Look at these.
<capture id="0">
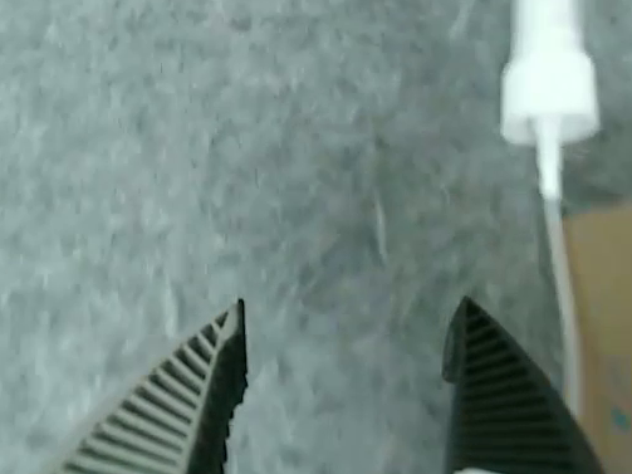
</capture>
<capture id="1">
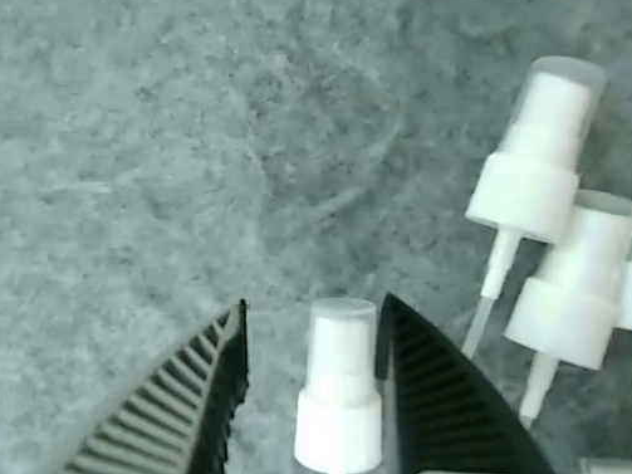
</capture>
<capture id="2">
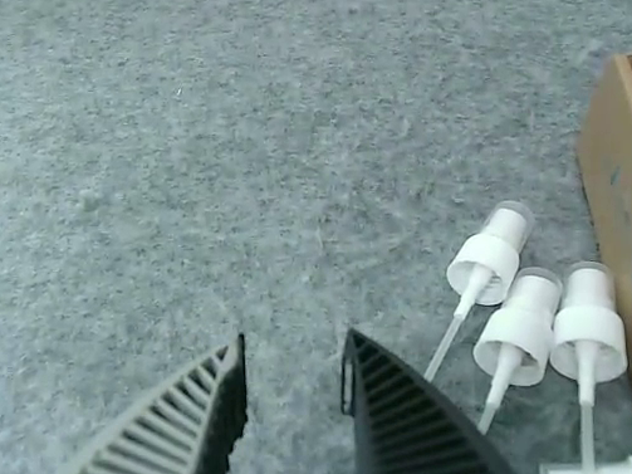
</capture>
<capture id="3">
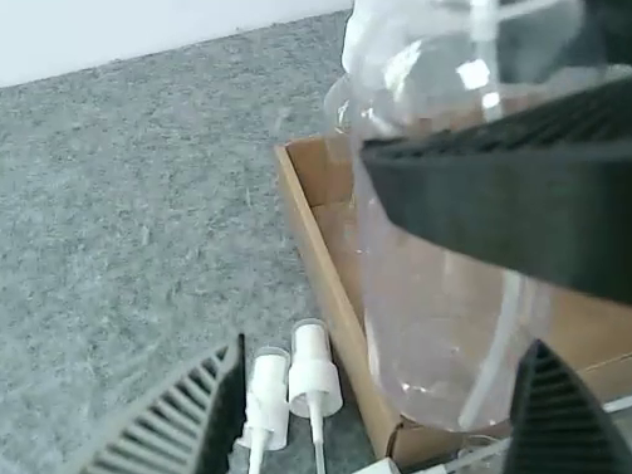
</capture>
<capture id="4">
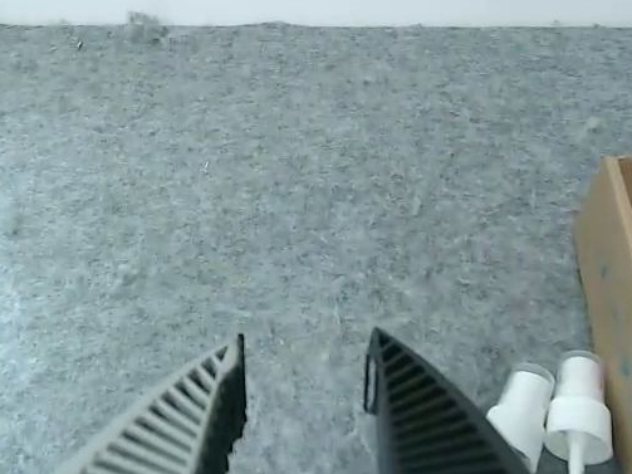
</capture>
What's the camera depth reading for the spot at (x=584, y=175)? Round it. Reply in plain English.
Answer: From the viewpoint of this photo, the spot at (x=584, y=175) is 35 cm away.
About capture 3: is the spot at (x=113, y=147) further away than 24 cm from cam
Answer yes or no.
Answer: Yes.
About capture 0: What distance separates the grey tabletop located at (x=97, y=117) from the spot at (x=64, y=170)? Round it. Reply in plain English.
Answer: Going straight from the grey tabletop located at (x=97, y=117) to the spot at (x=64, y=170) covers 2 cm.
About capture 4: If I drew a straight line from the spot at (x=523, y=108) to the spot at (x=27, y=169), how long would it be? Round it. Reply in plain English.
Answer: The actual distance between the spot at (x=523, y=108) and the spot at (x=27, y=169) is close to 34 cm.
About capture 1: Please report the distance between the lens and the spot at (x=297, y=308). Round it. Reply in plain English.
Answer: From the lens, the spot at (x=297, y=308) is about 15 cm away.
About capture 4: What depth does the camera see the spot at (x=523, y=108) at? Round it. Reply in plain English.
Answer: The camera sees the spot at (x=523, y=108) at a depth of 40 cm.
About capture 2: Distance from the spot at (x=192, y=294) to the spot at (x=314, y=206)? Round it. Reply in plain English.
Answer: As the crow flies, the spot at (x=314, y=206) to the spot at (x=192, y=294) is 6 cm.
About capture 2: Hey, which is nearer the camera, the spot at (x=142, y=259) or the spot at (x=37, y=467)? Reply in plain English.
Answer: Weighing the spot at (x=142, y=259) against the spot at (x=37, y=467) for camera distance, the nearer is the spot at (x=37, y=467).
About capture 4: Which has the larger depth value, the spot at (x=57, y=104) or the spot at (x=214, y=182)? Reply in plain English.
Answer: Of the spot at (x=57, y=104) and the spot at (x=214, y=182), the more remote from the camera is the spot at (x=57, y=104).
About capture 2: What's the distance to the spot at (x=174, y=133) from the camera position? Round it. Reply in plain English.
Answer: The distance from the camera to the spot at (x=174, y=133) comes out to 26 cm.
